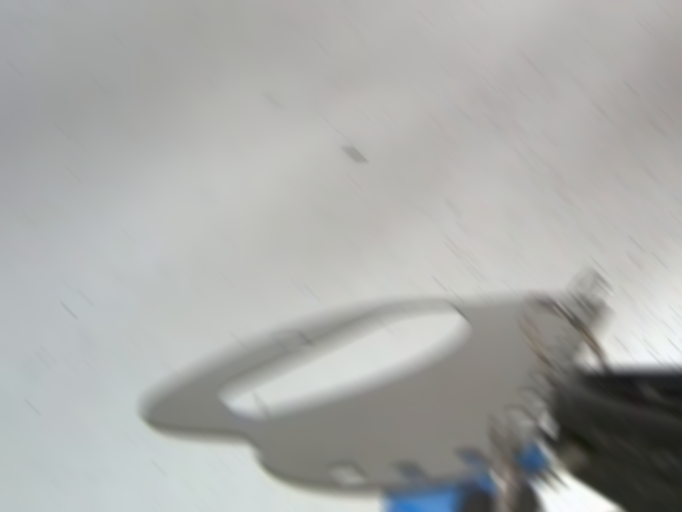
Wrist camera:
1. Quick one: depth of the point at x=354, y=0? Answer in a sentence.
I'd say 0.417 metres.
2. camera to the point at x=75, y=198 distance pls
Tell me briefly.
Roughly 0.404 metres from the viewpoint.
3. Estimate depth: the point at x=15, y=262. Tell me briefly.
Close to 0.400 metres.
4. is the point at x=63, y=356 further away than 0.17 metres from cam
Yes
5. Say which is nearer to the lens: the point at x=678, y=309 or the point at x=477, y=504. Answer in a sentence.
The point at x=477, y=504 is the nearer one.
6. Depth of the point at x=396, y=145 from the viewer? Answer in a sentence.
I'd estimate 0.405 metres.
